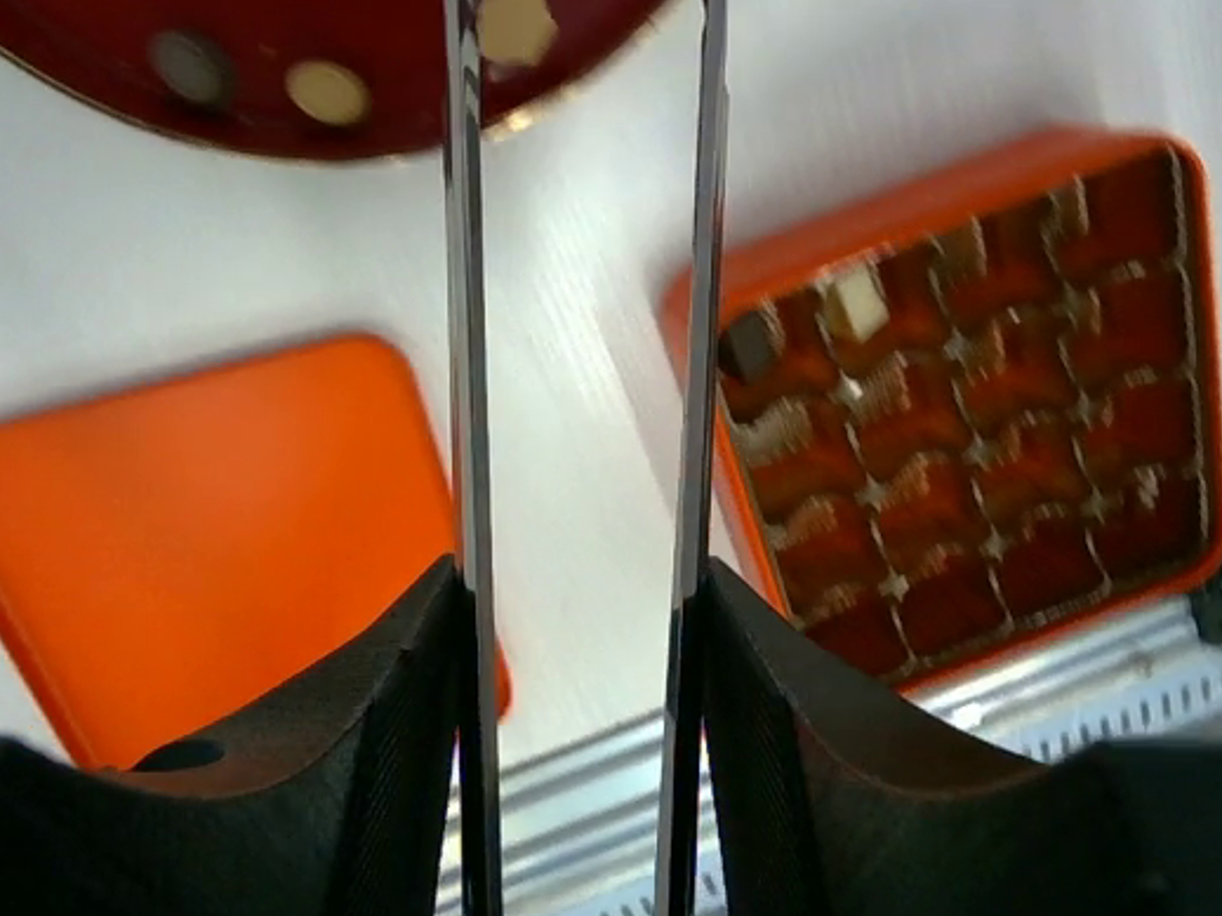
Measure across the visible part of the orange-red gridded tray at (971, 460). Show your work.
Physical span ≈ 18.7 cm
Opposite edges: (727, 498), (1214, 323)
Span in pixels = √((1214 − 727)² + (498 − 323)²) = 517 px
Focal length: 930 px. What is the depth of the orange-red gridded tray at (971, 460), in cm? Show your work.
Distance from the camera = focal length × physical span / span in pixels = 930 × 18.7 / 517 = 33.6 cm
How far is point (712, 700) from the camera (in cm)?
12.0
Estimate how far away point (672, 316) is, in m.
0.36
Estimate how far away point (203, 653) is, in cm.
38.3
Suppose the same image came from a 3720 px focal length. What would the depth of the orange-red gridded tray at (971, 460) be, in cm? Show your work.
Distance from the camera = focal length × physical span / span in pixels = 3720 × 18.7 / 517 = 134.6 cm
